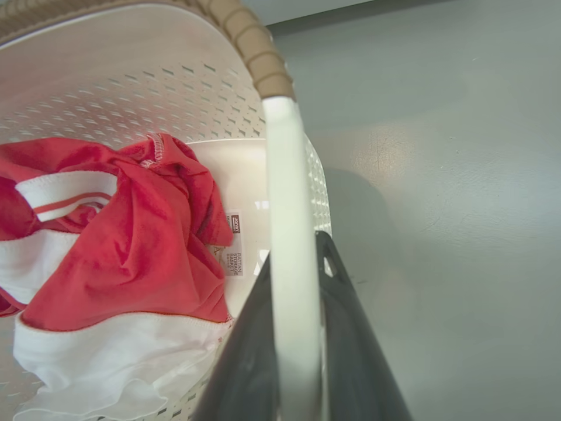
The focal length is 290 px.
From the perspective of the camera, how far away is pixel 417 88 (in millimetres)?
380

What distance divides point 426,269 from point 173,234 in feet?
0.900

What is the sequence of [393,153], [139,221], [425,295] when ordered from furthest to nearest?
[393,153] → [425,295] → [139,221]

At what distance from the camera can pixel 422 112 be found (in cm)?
37.2

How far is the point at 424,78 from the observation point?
37.7 centimetres

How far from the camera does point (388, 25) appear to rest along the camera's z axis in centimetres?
40.4

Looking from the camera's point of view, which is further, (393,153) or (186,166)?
(393,153)

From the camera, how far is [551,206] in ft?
0.949

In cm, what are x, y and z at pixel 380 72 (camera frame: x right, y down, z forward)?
(14.1, -19.5, 40.6)

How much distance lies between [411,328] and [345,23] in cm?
43.5

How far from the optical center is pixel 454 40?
367mm

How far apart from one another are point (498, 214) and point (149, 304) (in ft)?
1.189

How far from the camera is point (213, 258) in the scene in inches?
9.12

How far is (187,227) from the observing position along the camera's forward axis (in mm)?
209

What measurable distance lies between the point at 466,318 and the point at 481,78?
302 millimetres

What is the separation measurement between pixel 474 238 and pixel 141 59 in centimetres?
35.1

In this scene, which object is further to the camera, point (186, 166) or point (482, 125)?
point (482, 125)

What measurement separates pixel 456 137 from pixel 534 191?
109mm

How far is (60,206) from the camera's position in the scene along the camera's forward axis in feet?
0.584

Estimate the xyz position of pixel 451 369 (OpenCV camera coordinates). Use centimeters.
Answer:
(18.3, 17.1, 27.5)

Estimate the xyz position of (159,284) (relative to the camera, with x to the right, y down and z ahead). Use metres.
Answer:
(-0.077, 0.047, 0.187)

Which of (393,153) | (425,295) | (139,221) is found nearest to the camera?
(139,221)

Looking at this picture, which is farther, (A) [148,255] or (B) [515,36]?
(B) [515,36]
